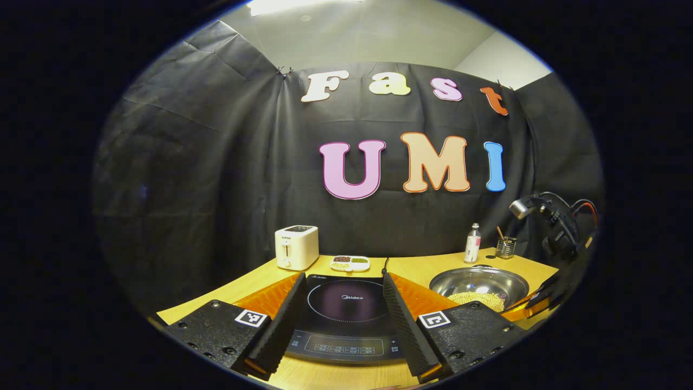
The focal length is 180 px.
What is the depth value of the point at (311, 253)?
1) 31.7 cm 2) 65.3 cm 3) 7.5 cm 4) 15.4 cm
Answer:
2) 65.3 cm
Tell me which of the point at (208, 126) and the point at (328, 219) is more distant from the lens.
1) the point at (328, 219) 2) the point at (208, 126)
Answer:
1) the point at (328, 219)
Guess how far the point at (420, 255) is from the lens.
1) 111.2 cm 2) 74.8 cm
Answer:
2) 74.8 cm
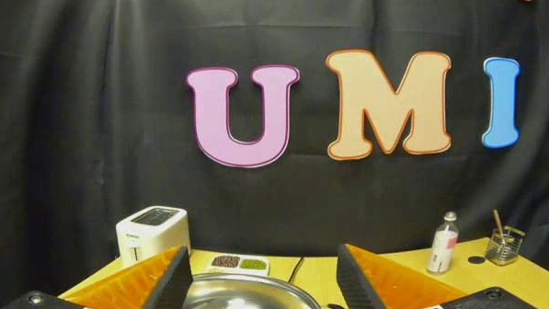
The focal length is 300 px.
What is the depth value of the point at (144, 54)?
1) 145.4 cm 2) 262.4 cm 3) 44.6 cm 4) 80.5 cm
Answer:
4) 80.5 cm
Guess how far the point at (465, 150) is from the lens.
1) 71.0 cm 2) 253.7 cm 3) 134.2 cm 4) 37.6 cm
Answer:
1) 71.0 cm
